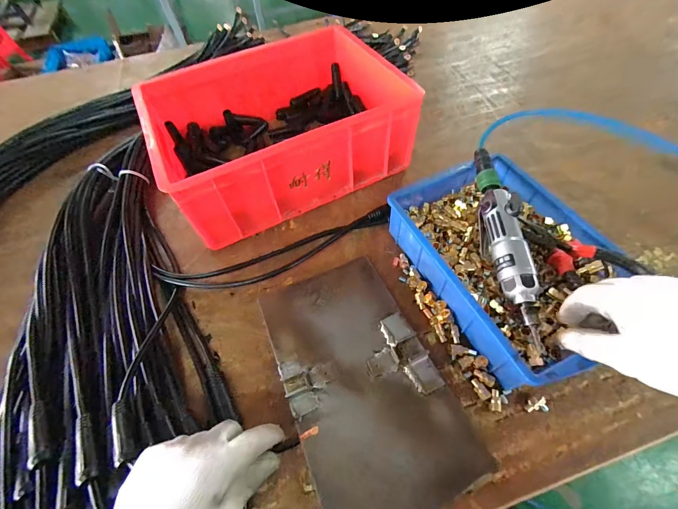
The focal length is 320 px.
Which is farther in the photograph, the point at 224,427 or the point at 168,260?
the point at 168,260

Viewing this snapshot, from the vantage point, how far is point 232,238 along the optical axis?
0.504m

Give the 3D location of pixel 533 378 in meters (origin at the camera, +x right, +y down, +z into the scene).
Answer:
(0.190, 0.121, 0.308)

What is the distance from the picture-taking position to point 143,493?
251 mm

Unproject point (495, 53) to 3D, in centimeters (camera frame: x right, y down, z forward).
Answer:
(39.2, -50.2, 78.8)

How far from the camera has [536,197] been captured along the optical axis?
1.470ft

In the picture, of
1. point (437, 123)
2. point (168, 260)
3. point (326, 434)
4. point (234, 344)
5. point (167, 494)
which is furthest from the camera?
point (437, 123)

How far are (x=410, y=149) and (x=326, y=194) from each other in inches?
6.59

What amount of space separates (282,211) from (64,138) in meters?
0.525

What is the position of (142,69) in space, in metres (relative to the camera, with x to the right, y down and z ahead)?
(-0.509, -0.480, 0.817)

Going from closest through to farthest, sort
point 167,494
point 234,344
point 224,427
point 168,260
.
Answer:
1. point 167,494
2. point 224,427
3. point 234,344
4. point 168,260

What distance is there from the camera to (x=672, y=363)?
0.246 meters

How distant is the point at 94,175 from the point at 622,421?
83.4 centimetres

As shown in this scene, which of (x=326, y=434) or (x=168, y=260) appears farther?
(x=168, y=260)

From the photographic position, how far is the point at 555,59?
797mm

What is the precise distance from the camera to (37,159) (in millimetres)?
625

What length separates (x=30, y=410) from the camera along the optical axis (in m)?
0.353

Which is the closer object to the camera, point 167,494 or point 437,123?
point 167,494

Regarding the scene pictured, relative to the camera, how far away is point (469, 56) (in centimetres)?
78.2

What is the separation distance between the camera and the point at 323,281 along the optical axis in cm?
46.5

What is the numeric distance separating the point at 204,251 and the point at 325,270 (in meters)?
0.208

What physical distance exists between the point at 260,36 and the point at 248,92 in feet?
1.197

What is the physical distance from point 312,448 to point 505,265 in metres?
0.298
